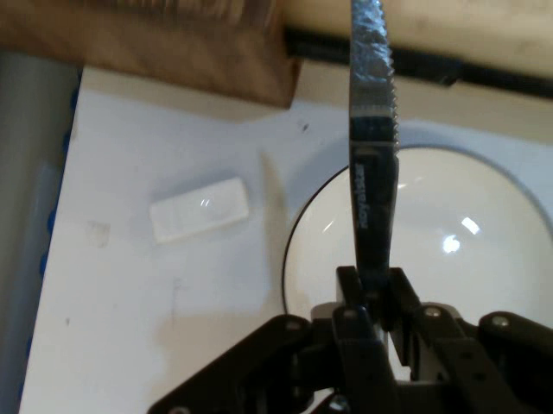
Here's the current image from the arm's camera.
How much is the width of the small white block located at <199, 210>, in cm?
That'd be about 3.2 centimetres.

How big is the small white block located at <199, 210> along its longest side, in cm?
7.4 centimetres end to end.

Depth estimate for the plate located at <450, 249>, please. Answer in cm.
It's roughly 37.1 centimetres from the lens.

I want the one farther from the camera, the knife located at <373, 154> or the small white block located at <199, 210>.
The small white block.

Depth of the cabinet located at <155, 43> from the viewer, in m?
Around 0.317 metres.

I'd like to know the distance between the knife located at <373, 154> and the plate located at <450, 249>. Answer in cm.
Roughly 24.1 centimetres in a straight line.

